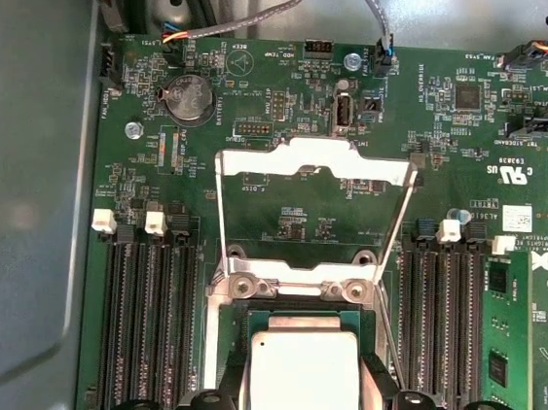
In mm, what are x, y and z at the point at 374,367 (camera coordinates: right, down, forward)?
(35, 57, 134)

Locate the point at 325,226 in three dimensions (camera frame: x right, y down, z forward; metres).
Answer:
(0.022, 0.009, 0.165)

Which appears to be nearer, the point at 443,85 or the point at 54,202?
the point at 54,202

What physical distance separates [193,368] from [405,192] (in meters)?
0.117

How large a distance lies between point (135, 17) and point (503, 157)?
184mm

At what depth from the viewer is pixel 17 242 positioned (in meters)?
0.126

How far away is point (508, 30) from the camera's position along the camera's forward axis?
0.609ft

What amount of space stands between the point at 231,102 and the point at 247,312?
9.0cm

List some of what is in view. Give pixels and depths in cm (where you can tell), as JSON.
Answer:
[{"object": "cpu cover", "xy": [311, 160]}, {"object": "dark green motherboard", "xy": [438, 162], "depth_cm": 16.6}]

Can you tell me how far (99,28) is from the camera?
167 millimetres

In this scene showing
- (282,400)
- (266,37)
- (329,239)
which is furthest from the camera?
(266,37)

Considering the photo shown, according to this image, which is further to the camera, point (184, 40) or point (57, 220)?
point (184, 40)

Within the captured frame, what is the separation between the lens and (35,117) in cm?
13.2

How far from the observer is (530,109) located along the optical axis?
168 mm

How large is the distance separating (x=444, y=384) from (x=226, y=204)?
0.118 meters

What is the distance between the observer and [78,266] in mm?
161

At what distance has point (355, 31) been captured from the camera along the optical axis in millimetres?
187

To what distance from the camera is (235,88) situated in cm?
17.0
